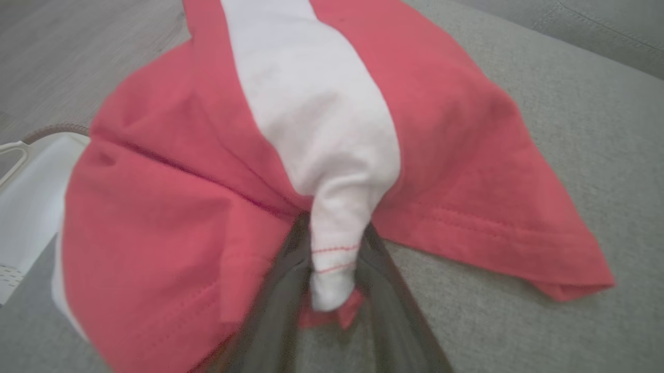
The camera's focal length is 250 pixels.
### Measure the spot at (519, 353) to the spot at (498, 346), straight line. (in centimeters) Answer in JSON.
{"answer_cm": 0.8}

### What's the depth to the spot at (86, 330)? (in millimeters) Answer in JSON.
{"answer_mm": 78}

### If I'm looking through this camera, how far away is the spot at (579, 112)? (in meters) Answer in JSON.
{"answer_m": 0.136}

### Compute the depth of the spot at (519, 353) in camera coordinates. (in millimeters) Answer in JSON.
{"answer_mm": 84}

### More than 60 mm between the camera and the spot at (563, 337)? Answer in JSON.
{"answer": true}

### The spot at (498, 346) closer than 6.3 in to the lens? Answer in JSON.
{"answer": true}

